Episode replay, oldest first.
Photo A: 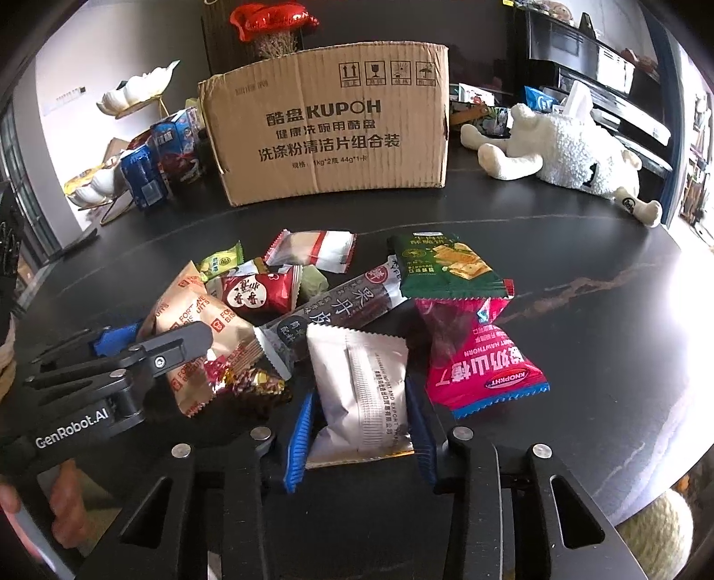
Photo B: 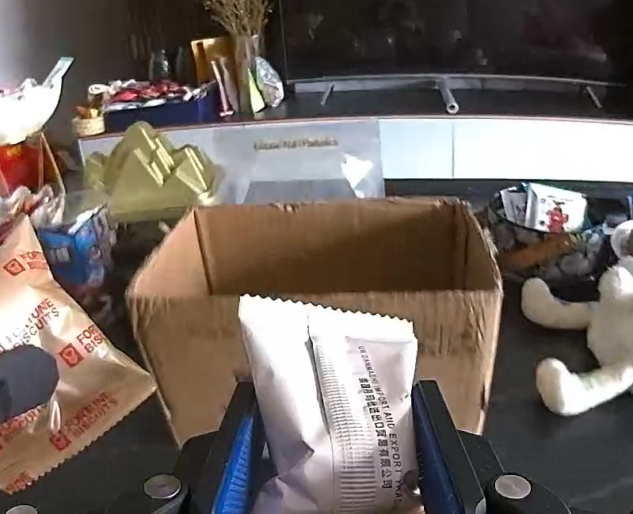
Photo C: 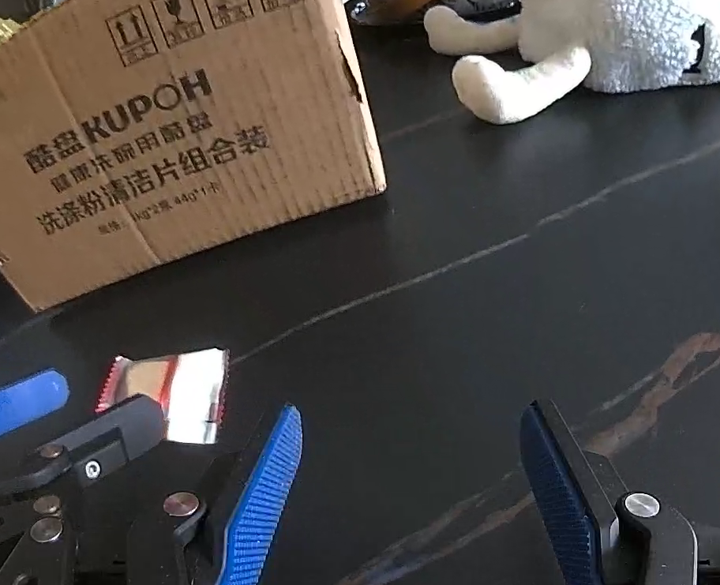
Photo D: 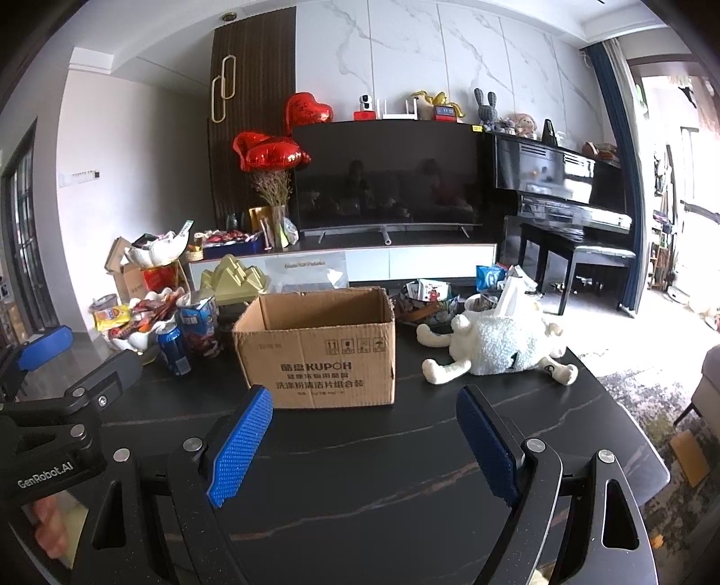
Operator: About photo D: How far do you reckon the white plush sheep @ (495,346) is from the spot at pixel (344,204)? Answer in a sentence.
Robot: The direct distance between the white plush sheep @ (495,346) and the spot at pixel (344,204) works out to 1.495 m.
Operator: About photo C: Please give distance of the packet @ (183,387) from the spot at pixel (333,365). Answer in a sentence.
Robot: The vector from the packet @ (183,387) to the spot at pixel (333,365) has a length of 0.065 m.
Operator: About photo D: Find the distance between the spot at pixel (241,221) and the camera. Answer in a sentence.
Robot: The depth of the spot at pixel (241,221) is 1.735 m.
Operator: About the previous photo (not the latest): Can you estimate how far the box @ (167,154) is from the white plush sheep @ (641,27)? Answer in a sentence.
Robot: A straight line from the white plush sheep @ (641,27) to the box @ (167,154) would be 0.279 m long.
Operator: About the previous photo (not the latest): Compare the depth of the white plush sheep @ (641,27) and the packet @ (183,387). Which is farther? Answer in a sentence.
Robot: Of the pair the white plush sheep @ (641,27) and the packet @ (183,387), the one farther out is the white plush sheep.
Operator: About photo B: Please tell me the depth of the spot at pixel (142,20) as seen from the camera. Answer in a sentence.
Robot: The spot at pixel (142,20) appears at a camera distance of 1.691 m.
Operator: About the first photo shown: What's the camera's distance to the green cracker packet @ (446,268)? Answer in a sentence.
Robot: The estimated depth of the green cracker packet @ (446,268) from the camera is 0.132 m.
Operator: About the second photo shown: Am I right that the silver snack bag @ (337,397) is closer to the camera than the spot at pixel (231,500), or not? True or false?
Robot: false
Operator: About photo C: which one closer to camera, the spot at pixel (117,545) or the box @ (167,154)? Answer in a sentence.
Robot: Comparing the spot at pixel (117,545) with the box @ (167,154), the nearer to the camera is the spot at pixel (117,545).
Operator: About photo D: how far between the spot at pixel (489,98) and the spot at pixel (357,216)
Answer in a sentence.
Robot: Going straight from the spot at pixel (489,98) to the spot at pixel (357,216) covers 1.316 m.
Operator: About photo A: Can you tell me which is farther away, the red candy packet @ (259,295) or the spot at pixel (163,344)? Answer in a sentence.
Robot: As for the red candy packet @ (259,295) and the spot at pixel (163,344), the farther away is the red candy packet @ (259,295).
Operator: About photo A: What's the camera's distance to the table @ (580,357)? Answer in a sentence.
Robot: From where the picture was taken, the table @ (580,357) is about 0.126 m away.
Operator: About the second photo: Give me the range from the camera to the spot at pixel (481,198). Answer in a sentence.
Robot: The spot at pixel (481,198) has a depth from the camera of 1.480 m.
